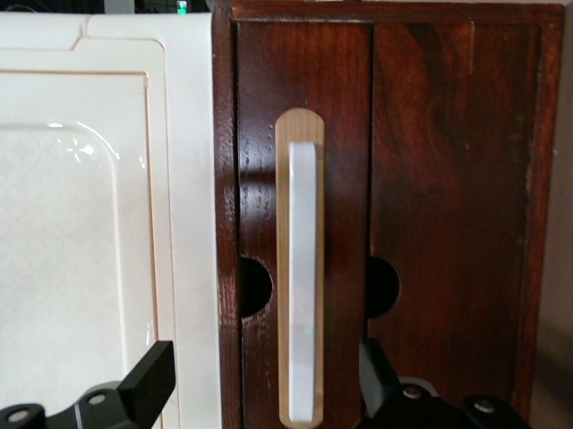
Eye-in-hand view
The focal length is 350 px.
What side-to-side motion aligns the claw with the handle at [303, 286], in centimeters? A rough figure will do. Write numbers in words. two centimetres to the right
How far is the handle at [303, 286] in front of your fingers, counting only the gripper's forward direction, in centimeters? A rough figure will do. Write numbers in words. three centimetres
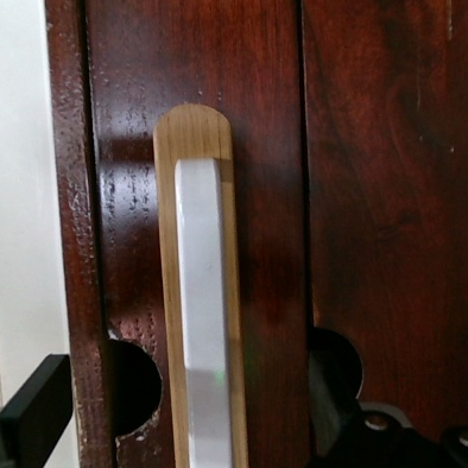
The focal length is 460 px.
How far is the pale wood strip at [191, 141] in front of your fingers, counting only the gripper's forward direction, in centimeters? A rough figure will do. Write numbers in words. two centimetres
